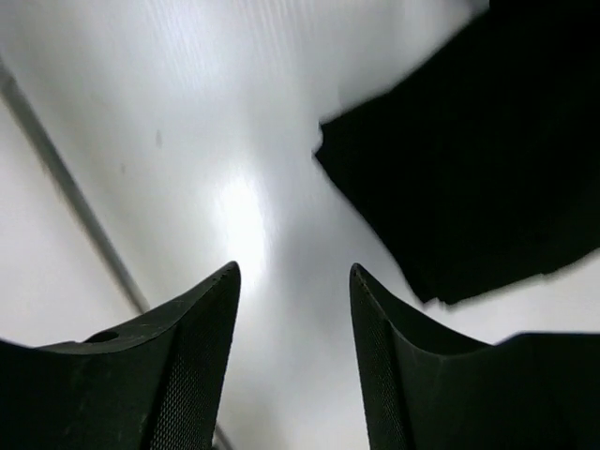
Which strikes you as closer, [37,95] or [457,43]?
[457,43]

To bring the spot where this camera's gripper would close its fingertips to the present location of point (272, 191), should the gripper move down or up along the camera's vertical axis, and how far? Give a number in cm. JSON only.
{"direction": "up", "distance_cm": 4.2}

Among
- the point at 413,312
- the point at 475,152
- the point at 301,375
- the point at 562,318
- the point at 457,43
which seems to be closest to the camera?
the point at 413,312

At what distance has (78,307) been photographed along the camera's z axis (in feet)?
1.143

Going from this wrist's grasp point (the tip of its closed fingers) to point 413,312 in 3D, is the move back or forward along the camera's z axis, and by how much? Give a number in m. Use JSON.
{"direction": "back", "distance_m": 0.055}

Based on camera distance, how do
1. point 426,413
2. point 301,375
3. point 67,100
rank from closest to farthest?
point 426,413
point 67,100
point 301,375

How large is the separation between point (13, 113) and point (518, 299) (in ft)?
1.335

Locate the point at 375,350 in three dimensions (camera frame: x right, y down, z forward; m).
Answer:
(0.017, 0.032, 0.092)

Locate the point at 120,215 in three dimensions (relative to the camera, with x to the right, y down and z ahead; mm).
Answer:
(-153, -6, 297)

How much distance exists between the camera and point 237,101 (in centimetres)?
24.1

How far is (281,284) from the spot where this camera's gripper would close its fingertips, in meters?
0.168

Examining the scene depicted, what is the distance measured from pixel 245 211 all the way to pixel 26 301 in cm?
25.1

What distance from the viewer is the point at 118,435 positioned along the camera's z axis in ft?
0.203

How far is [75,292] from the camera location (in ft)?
1.115

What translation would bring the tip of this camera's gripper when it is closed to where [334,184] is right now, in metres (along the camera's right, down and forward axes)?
(0.024, -0.046, 0.109)

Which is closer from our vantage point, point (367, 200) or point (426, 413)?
point (426, 413)

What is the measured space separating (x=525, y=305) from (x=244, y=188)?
0.243 meters

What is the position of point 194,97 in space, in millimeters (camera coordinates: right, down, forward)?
(-75, -82, 243)

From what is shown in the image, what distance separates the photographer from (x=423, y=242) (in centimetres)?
26.8

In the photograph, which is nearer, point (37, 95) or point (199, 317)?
point (199, 317)

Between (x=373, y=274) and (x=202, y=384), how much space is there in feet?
0.700

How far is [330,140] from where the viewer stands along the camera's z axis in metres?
0.242

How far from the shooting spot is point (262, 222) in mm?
285

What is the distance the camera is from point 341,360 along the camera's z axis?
0.352 meters

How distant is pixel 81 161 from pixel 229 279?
8.53 inches

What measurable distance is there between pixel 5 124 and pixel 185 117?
0.442ft

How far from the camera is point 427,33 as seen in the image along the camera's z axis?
20.9 centimetres
